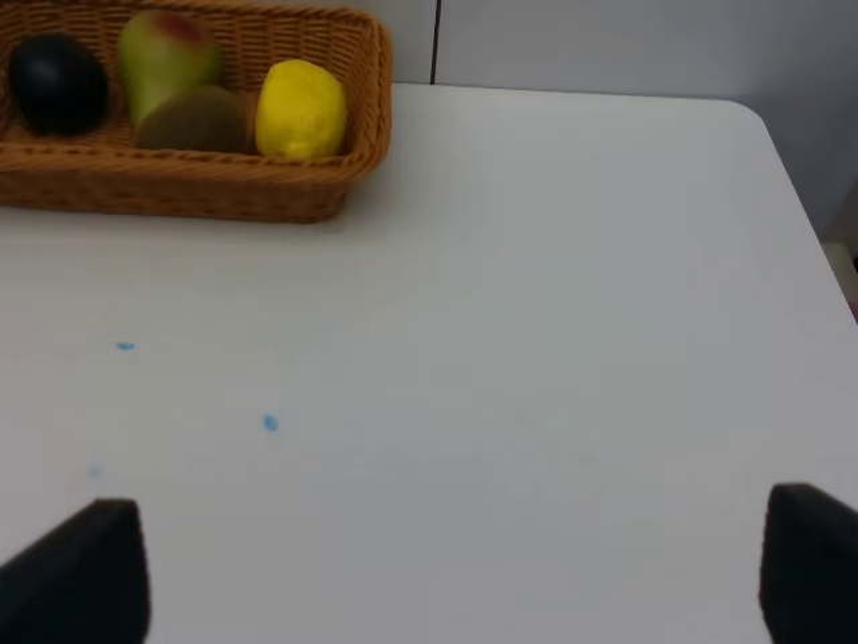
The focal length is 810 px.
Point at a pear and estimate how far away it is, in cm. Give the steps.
Location: (170, 54)
Endpoints: (122, 77), (208, 33)
Apparent span = sqrt((208 - 122)**2 + (77 - 33)**2) = 97 px
Real span ~ 6.6 cm
Depth = focal length * real span / apparent span = 810 * 6.6 / 97 = 55.1 cm
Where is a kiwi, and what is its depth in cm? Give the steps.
Location: (204, 120)
Endpoints: (147, 115), (245, 120)
Apparent span = sqrt((245 - 147)**2 + (120 - 115)**2) = 98 px
Real span ~ 6.1 cm
Depth = focal length * real span / apparent span = 810 * 6.1 / 98 = 50.4 cm
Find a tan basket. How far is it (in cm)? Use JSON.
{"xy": [97, 173], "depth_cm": 47.4}
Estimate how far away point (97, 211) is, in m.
0.53
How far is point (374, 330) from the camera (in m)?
0.49
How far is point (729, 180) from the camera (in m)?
0.62
